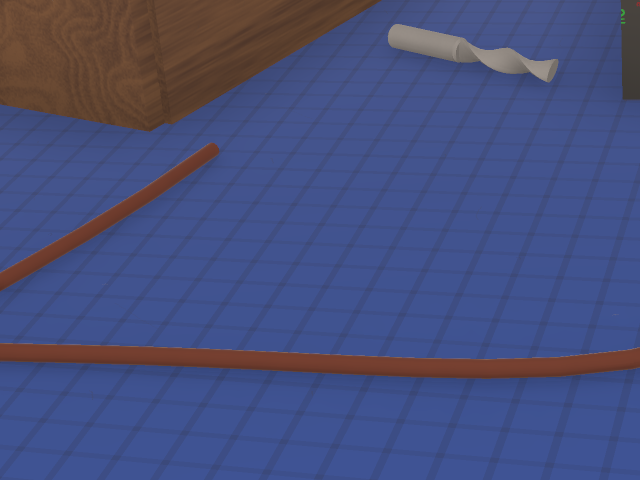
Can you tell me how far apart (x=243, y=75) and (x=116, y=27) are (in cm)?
6.5

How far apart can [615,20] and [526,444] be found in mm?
300

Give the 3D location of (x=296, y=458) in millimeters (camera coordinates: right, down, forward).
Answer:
(-6, 53, 404)

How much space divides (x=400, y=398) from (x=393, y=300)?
0.171 ft

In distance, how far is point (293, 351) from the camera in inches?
17.73

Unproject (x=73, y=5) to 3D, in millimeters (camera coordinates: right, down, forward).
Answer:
(-88, -84, 596)

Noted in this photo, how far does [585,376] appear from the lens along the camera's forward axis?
1.393 feet

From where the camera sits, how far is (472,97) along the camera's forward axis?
1.972 ft

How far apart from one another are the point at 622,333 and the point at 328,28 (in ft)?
0.895

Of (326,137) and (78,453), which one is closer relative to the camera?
(78,453)

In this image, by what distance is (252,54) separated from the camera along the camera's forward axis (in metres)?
0.639

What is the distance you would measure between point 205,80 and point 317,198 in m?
0.102

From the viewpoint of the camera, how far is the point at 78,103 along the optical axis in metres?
0.616

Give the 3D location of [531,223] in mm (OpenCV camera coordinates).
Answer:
(64, -5, 506)

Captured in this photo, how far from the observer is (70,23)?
60.1 cm

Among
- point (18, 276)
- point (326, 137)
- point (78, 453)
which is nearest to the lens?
point (78, 453)

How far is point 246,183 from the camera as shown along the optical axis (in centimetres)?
55.3

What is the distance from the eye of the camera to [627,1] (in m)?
0.567

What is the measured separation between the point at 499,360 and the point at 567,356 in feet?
0.056

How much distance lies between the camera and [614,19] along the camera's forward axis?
66.0 cm

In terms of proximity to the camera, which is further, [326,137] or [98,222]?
[326,137]

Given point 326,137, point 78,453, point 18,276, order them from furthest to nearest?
1. point 326,137
2. point 18,276
3. point 78,453
